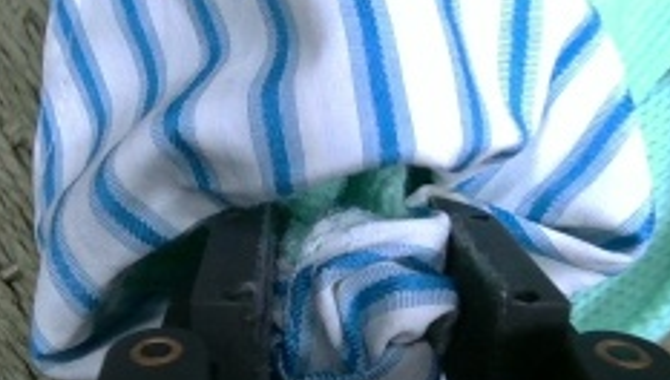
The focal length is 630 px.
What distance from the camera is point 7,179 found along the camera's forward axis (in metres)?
0.136

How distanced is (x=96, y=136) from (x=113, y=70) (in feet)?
0.035

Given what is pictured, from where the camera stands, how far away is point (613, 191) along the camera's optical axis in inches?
3.83

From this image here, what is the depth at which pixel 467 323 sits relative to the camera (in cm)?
8.3

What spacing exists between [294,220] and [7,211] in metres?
0.076

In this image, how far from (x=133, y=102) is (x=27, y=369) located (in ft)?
0.239

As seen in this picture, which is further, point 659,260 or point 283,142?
point 659,260

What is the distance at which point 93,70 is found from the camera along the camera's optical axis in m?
0.098

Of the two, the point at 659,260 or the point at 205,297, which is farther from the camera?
the point at 659,260

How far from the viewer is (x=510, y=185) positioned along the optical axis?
9.8 cm

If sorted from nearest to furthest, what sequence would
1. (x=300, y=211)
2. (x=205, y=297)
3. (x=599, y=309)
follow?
1. (x=205, y=297)
2. (x=300, y=211)
3. (x=599, y=309)

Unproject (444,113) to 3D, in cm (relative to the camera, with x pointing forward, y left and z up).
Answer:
(10.1, -1.7, 1.2)

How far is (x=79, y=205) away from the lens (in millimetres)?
91

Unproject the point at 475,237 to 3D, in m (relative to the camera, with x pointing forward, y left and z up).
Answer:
(0.089, -0.020, -0.007)

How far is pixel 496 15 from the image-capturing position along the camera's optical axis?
0.356ft

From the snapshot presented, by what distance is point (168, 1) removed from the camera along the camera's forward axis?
3.76 inches

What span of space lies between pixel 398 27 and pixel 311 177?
0.029m

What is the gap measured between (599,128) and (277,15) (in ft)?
0.170

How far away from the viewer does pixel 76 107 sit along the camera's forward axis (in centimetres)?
9.8

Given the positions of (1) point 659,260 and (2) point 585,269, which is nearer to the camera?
(2) point 585,269

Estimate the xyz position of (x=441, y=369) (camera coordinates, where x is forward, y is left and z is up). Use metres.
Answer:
(0.090, -0.015, -0.026)

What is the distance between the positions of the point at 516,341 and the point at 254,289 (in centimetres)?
3.2

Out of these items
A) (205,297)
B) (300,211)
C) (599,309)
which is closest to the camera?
(205,297)
